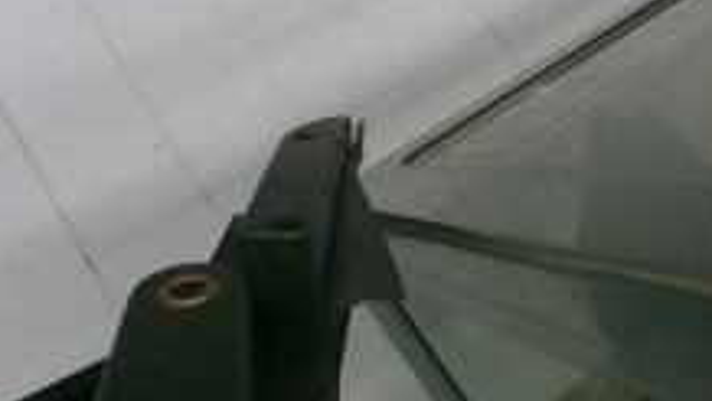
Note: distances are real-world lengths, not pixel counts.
**Question:** Measure how far point (184,21) and point (373,132) are from each other. A rough figure will do.
**Answer:** about 2 inches

**Question:** Estimate how far point (1,304) lies from point (60,210) in the physical scene. A rough figure will do.
**Answer:** about 1 inch

**Question:** Say the depth of point (184,21). A rough figure will do.
**Answer:** about 7 inches

**Question:** How far does point (1,304) lie from the point of view of this shot? A rough figure will do.
**Answer:** about 7 inches

**Question:** For this image, determine the depth of point (171,158). A rough figure will do.
**Answer:** about 7 inches

**Question:** Camera distance of point (406,37)? A rough figure will do.
**Answer:** about 8 inches

**Question:** Depth reading at point (60,210)? A rough figure will do.
**Answer:** about 7 inches

**Question:** how far away is point (373,132) from the camera in this shot
A rough figure will do.
**Answer:** about 7 inches

